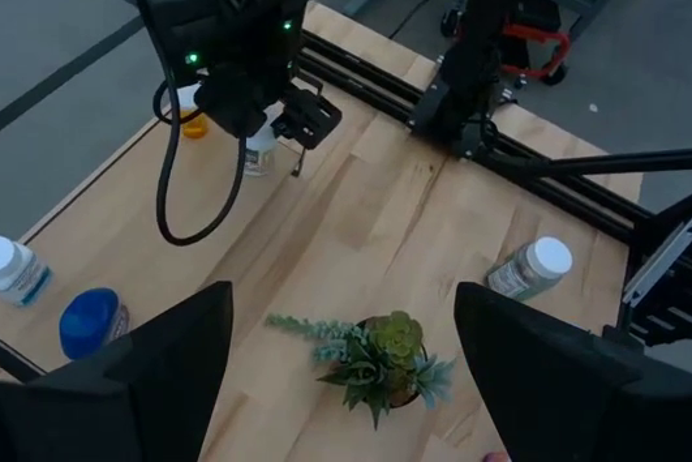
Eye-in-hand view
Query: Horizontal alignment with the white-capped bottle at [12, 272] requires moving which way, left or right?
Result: Left
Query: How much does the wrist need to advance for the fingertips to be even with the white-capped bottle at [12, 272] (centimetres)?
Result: About 26.9 centimetres
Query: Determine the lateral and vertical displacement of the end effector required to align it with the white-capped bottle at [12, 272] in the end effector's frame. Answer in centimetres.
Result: Left 30.1 centimetres, down 12.0 centimetres
